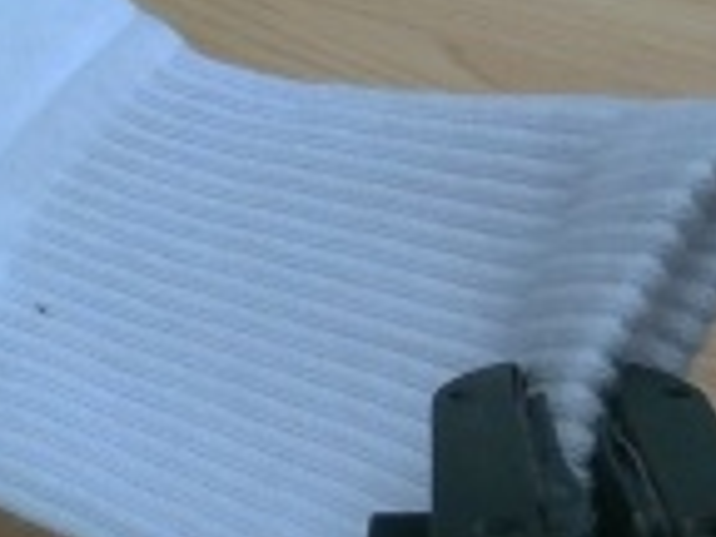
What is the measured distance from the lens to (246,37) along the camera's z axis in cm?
23.3

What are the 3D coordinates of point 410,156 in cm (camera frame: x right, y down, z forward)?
(0.7, -1.3, 13.4)

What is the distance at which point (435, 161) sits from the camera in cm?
13.0

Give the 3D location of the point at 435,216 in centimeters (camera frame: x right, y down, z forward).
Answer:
(0.9, -0.6, 12.4)

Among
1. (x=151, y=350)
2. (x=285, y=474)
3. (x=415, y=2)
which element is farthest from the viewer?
(x=415, y=2)

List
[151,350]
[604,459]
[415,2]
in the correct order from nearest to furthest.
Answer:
[604,459] → [151,350] → [415,2]

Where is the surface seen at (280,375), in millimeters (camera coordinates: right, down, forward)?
(-8, 12, 120)

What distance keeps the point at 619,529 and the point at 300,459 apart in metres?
0.039

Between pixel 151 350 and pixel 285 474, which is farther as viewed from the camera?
pixel 151 350

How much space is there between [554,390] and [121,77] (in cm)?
10.9

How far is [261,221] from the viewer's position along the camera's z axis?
14.0cm

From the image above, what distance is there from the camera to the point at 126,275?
0.487ft

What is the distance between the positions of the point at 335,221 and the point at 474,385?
4.3 cm

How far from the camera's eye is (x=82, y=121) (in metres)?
0.177

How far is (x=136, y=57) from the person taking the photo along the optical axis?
0.596 feet

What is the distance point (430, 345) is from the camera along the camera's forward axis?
4.41 inches

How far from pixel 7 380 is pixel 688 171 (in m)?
0.093

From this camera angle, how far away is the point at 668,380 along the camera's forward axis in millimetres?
94

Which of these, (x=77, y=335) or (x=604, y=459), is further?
(x=77, y=335)

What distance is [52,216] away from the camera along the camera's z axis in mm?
168

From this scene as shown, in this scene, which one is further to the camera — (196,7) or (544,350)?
(196,7)

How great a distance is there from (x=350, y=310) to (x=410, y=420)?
0.063ft
